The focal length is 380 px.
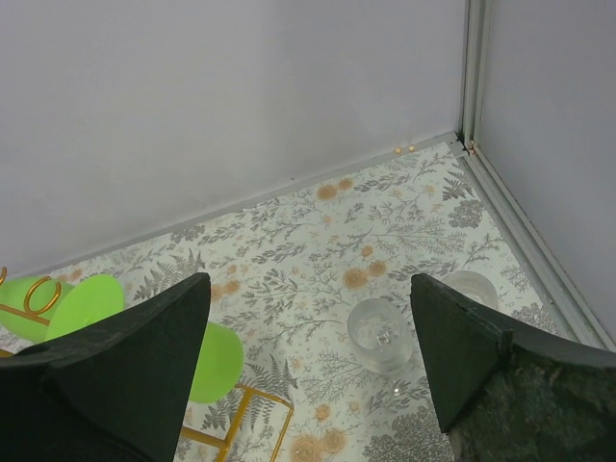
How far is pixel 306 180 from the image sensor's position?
78.3cm

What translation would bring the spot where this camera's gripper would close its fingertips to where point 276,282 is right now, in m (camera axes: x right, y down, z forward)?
(-0.060, 0.064, 0.513)

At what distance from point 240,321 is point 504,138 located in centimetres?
54.9

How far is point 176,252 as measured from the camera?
767mm

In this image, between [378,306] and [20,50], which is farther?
[20,50]

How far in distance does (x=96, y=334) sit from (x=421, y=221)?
615 millimetres

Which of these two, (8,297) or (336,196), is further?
(336,196)

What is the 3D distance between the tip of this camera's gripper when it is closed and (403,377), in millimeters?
429

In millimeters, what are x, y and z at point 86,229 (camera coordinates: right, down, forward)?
(-479, -12, 794)

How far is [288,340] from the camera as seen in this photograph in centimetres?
59.5

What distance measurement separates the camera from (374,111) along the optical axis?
695 mm

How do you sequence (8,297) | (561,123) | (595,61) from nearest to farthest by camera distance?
(595,61)
(8,297)
(561,123)

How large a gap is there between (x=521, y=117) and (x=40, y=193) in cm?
84.3

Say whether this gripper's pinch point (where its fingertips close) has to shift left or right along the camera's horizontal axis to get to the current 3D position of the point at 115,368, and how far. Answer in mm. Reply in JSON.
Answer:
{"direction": "left", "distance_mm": 41}

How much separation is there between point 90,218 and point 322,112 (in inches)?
20.47

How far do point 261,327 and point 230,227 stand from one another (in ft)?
0.773

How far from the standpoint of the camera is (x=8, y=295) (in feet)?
1.378

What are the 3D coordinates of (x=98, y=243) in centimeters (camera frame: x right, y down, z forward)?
(-47.3, 1.7, 83.2)

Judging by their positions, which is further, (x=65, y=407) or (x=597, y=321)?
(x=597, y=321)

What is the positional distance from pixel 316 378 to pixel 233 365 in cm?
19.8

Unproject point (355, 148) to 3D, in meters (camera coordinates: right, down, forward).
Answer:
(0.089, -0.175, 0.760)

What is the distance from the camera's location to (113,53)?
53.2 cm

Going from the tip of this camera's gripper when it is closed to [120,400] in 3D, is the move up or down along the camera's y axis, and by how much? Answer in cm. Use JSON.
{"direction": "down", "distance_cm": 1.8}

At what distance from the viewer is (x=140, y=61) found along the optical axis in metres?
0.548

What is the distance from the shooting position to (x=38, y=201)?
2.341 ft

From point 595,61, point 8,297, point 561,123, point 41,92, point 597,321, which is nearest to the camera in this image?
point 595,61

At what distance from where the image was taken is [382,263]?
2.056 feet
